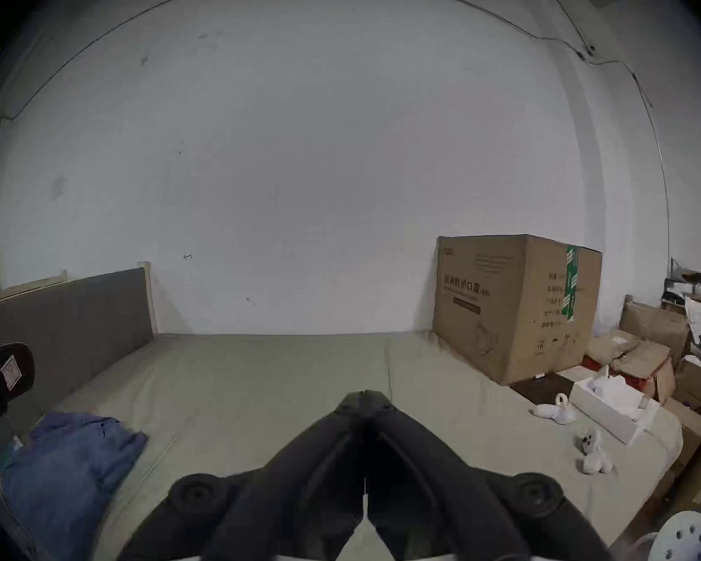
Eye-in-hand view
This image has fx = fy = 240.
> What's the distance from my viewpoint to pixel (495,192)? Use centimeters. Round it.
115 centimeters.
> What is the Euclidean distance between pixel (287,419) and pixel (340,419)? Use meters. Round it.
0.55 meters.
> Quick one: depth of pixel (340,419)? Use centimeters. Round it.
8 centimeters.
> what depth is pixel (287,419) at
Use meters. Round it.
0.52 meters.
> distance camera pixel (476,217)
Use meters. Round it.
1.16 meters.
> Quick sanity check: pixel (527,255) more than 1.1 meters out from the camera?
No.
